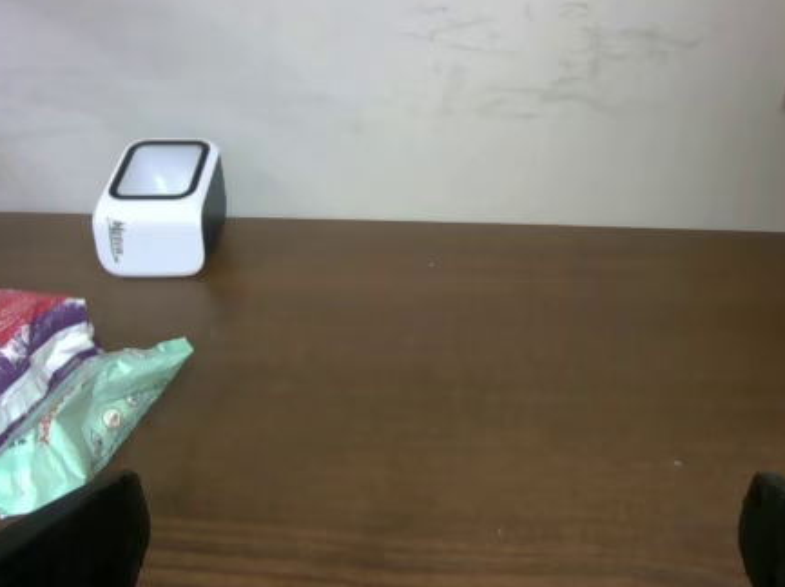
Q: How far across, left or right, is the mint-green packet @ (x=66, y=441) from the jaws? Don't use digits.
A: left by eighteen centimetres
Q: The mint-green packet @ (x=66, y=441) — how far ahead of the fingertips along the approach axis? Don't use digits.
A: sixteen centimetres
